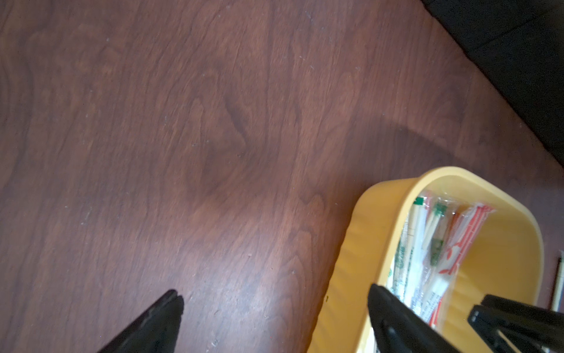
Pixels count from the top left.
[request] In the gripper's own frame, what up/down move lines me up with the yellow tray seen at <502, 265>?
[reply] For the arm to point straight at the yellow tray seen at <502, 265>, its up/down shift in the gripper's frame is 6.5 cm down.
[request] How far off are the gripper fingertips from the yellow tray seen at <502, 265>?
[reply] The yellow tray seen at <502, 265> is 23.2 cm away.
